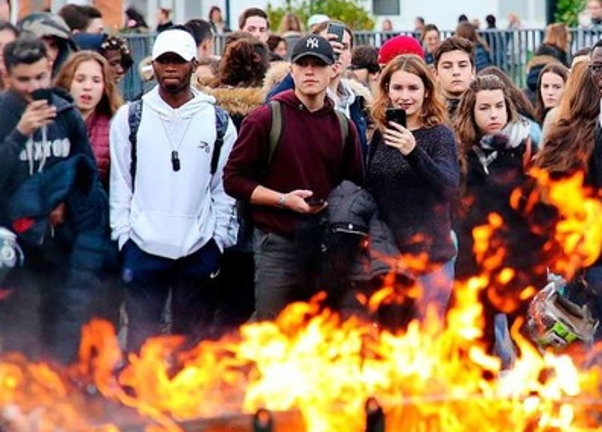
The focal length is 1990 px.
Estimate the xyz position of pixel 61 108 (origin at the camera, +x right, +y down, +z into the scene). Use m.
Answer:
(-1.05, -0.47, 8.75)

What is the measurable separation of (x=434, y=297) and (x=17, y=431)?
465cm

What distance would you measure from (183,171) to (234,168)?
1.33ft

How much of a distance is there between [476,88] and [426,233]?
1074mm

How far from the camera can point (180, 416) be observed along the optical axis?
535 centimetres

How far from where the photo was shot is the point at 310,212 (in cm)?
886

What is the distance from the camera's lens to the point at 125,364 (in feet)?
32.4

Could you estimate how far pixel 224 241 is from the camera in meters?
9.36

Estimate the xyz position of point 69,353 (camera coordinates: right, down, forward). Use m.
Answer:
(-1.02, 0.60, 8.78)

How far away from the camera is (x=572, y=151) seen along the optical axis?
938 centimetres

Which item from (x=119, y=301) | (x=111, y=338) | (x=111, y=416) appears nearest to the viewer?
(x=111, y=416)

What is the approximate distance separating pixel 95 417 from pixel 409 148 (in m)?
3.52

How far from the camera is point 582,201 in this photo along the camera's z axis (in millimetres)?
9340

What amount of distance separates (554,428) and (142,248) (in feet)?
12.8

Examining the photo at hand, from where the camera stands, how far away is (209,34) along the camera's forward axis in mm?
13664

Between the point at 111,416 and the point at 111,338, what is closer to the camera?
the point at 111,416

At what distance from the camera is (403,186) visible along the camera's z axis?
9097 millimetres

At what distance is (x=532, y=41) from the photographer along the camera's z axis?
2120 cm

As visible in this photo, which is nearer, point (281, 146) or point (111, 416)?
point (111, 416)

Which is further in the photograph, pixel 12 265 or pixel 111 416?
pixel 12 265

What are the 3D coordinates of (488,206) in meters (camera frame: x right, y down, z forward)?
(0.92, -0.05, 9.77)

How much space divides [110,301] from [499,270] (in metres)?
2.02

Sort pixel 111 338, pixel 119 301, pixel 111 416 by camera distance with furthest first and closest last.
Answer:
pixel 119 301 > pixel 111 338 > pixel 111 416
